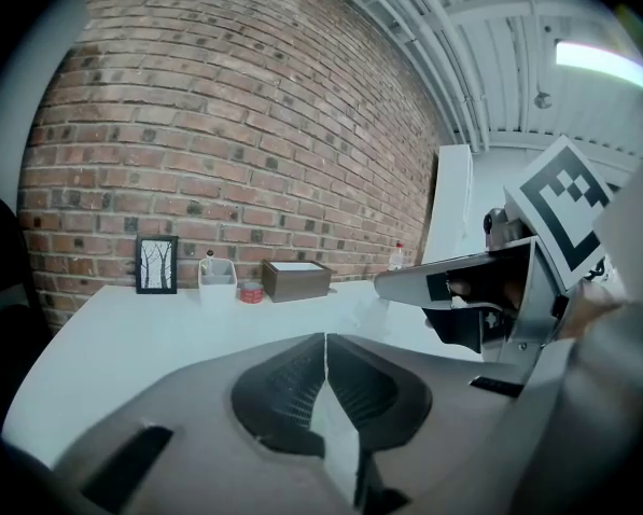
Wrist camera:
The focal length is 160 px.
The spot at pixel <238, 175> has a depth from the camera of 40.6 centimeters.
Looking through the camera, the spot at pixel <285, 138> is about 44.9 centimeters away.
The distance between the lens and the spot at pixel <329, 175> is 58.3 centimeters.
